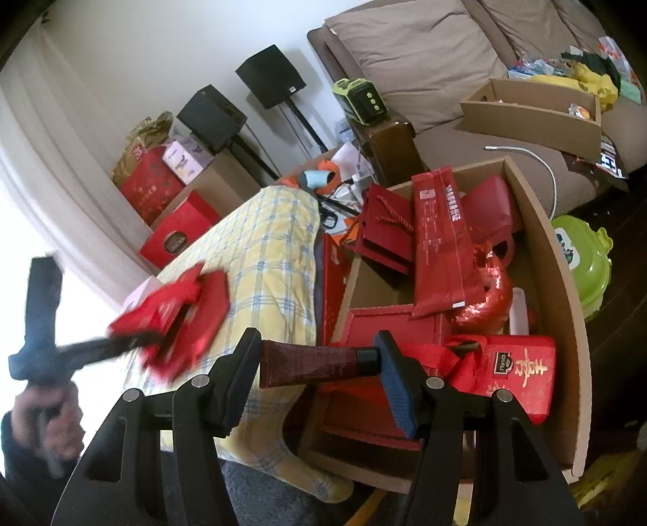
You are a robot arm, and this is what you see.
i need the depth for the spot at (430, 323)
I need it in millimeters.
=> 190 mm.
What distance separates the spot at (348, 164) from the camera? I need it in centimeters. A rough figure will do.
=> Maybe 69 cm.
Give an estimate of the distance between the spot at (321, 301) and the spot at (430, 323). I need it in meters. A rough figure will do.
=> My estimate is 0.14 m.
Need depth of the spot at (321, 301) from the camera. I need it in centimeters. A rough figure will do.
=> Looks like 30 cm.
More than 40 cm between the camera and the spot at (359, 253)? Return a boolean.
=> false
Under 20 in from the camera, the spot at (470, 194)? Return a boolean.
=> true
